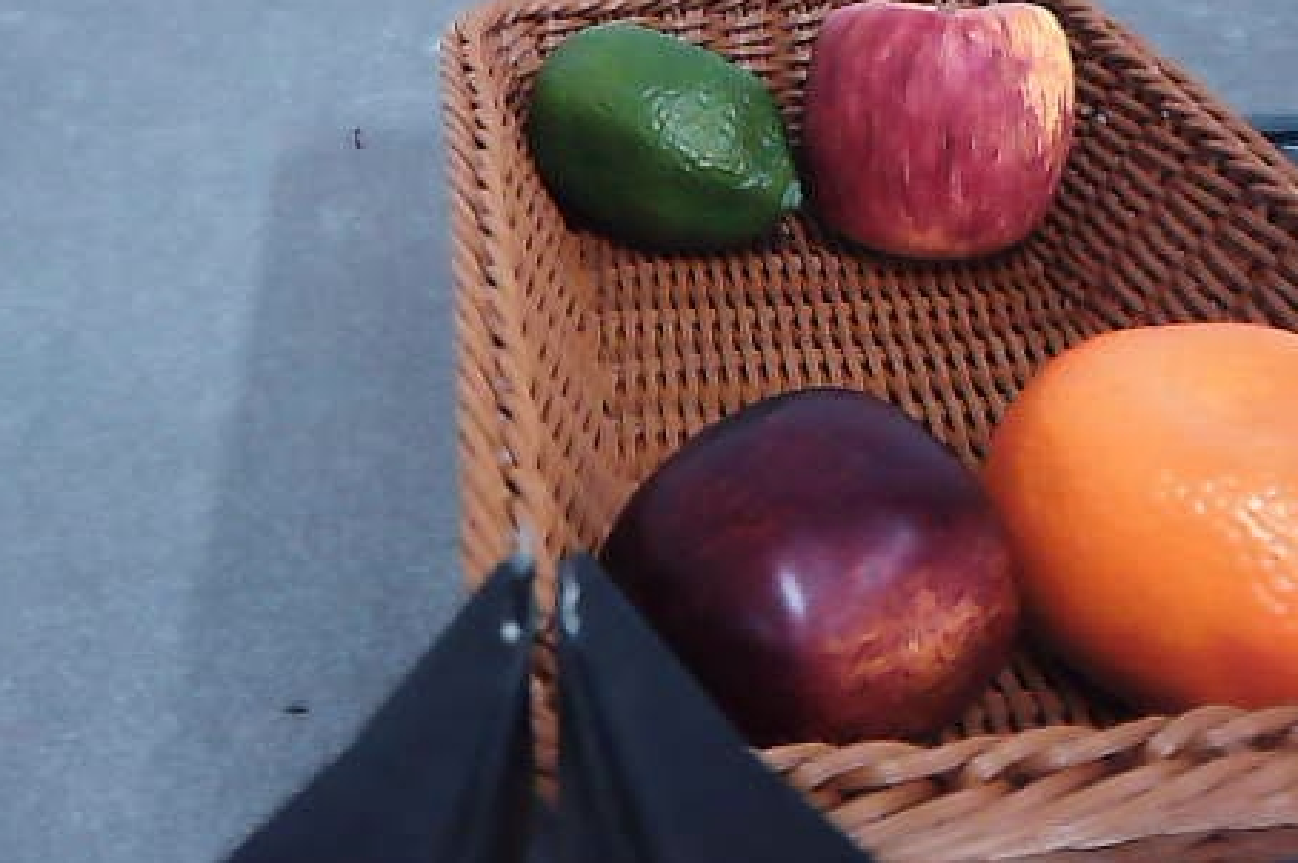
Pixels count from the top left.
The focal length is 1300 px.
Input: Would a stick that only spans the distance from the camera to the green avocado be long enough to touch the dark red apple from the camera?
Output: yes
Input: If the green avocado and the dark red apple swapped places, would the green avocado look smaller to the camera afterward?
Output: no
